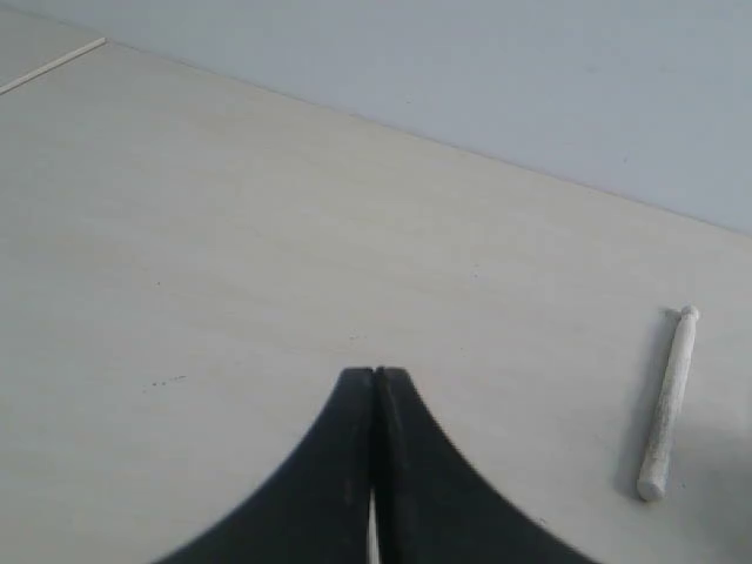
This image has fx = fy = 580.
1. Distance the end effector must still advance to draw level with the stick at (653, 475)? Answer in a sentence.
Moving straight along its axis, the tool tip reaches the level of the stick at (653, 475) after 0.174 m.
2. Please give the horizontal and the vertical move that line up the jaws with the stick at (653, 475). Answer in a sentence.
Depth aside, aligning with the stick at (653, 475) needs a move of 0.162 m to the right and 0.168 m down.
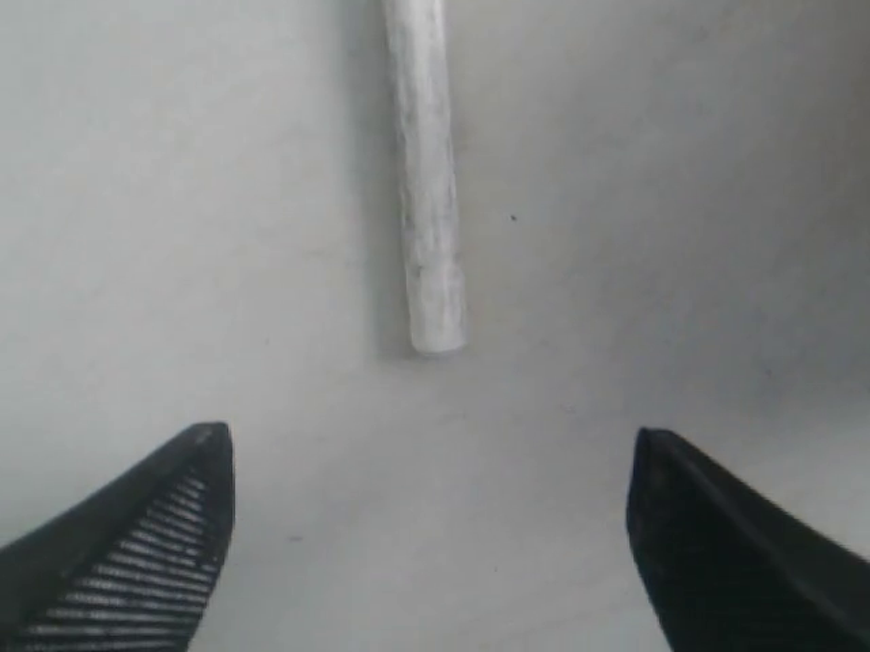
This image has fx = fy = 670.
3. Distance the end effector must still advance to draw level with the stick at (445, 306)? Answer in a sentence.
Moving straight along its axis, the tool tip reaches the level of the stick after 0.052 m.
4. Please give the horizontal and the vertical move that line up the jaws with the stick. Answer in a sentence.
Depth aside, aligning with the stick needs a move of 0.001 m to the right and 0.012 m up.
